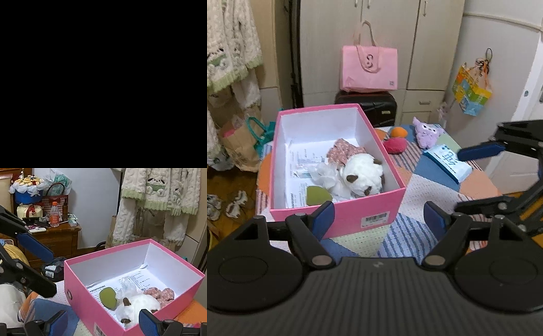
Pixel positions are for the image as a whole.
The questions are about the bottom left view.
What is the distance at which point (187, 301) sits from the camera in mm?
394

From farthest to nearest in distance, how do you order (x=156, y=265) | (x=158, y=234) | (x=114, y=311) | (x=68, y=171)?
(x=158, y=234) → (x=68, y=171) → (x=156, y=265) → (x=114, y=311)

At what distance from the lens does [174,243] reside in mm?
1280

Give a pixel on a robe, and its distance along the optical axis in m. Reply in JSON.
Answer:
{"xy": [159, 189], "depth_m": 0.942}

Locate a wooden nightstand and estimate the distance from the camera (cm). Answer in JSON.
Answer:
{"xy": [58, 238], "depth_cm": 116.5}

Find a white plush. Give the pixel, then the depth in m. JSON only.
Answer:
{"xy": [138, 304], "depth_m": 0.314}

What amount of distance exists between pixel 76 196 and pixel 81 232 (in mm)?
359

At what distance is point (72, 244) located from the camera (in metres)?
1.23

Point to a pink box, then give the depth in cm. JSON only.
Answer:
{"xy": [96, 311], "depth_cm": 28.3}

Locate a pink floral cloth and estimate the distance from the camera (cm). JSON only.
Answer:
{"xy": [161, 293], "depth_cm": 42.1}

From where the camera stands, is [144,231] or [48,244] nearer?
[48,244]

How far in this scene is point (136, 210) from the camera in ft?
3.57

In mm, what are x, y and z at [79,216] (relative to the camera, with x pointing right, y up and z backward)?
(-216, 325, -1555)

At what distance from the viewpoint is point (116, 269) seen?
48.5 centimetres

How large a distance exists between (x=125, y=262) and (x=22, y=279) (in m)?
0.38

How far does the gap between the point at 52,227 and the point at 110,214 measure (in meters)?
0.70

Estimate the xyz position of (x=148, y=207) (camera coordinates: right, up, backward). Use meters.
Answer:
(0.264, 0.268, -0.990)

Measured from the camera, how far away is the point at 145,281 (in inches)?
19.94

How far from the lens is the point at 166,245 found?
120.6 cm

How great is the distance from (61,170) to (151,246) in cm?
110.9

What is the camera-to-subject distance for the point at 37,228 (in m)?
1.08

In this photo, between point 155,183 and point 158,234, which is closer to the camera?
point 155,183
